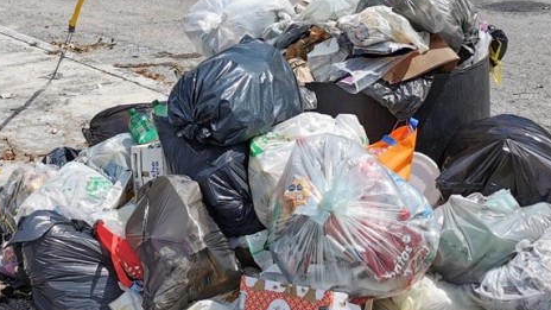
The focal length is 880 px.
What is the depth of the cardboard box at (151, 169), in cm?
375.4
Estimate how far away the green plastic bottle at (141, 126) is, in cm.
409.0
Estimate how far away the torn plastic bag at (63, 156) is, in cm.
443.8
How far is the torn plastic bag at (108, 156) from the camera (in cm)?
405.5
